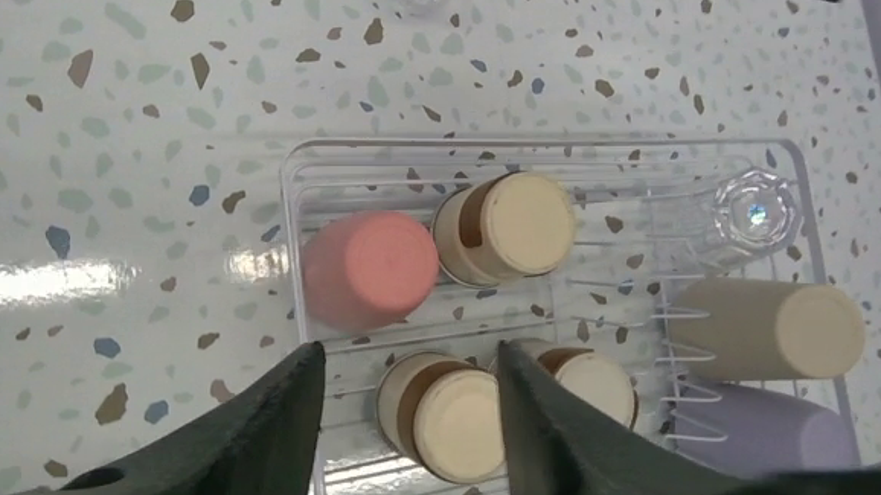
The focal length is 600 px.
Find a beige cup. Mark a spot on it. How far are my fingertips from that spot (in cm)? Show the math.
Where the fingertips would meet: pixel (412, 349), depth ≈ 14.8 cm
Beige cup: pixel (773, 331), depth ≈ 37.5 cm
Ahead = object depth − fingertip depth = 37.5 − 14.8 = 22.7 cm
Right of the fingertips ≈ 21.7 cm
Down from the fingertips ≈ 2.6 cm
Total distance = √(ahead² + right² + down²) = √(22.7² + 21.7² + 2.6²) = 31.5 cm
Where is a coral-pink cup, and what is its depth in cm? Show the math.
Position in the image: (369, 265)
Edges: (351, 217), (386, 323)
Apparent span = √((386 − 351)² + (323 − 217)²) = 112 px
Physical span ≈ 6.1 cm
Depth = focal length × physical span ÷ apparent span = 600 × 6.1 ÷ 112 = 32.7 cm
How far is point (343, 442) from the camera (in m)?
0.418
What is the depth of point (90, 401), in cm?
36.6
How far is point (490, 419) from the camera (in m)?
0.344
